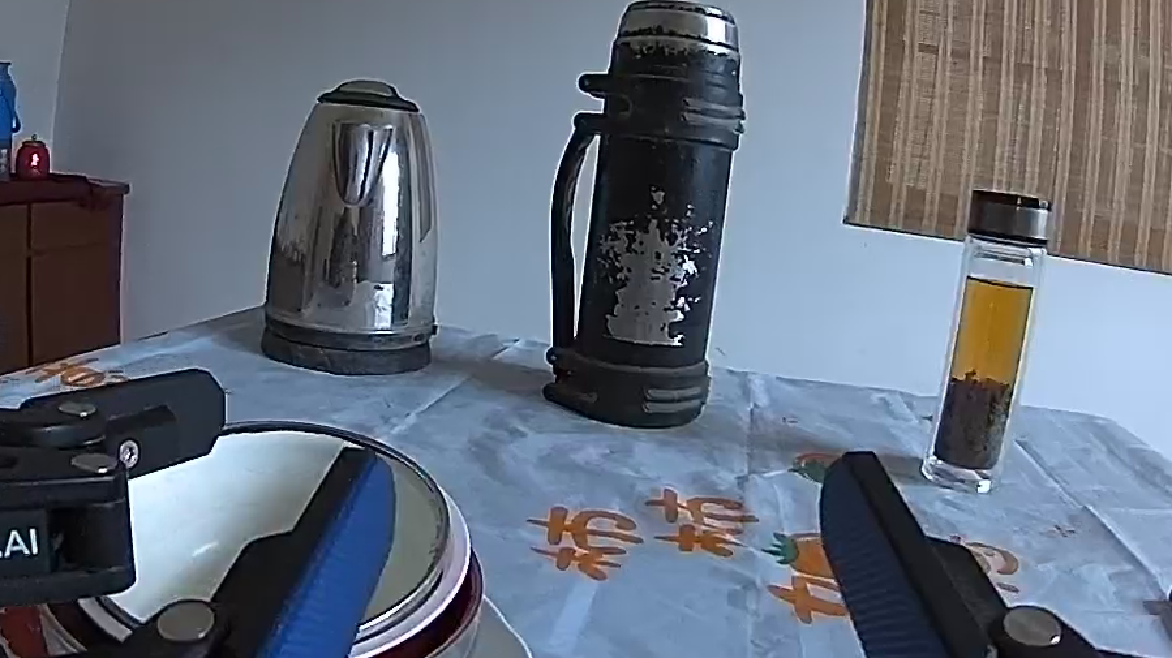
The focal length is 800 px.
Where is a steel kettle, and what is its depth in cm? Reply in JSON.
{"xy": [351, 258], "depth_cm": 66.2}
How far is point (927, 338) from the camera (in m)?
1.83
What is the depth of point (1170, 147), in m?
1.67
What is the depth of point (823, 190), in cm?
185.5
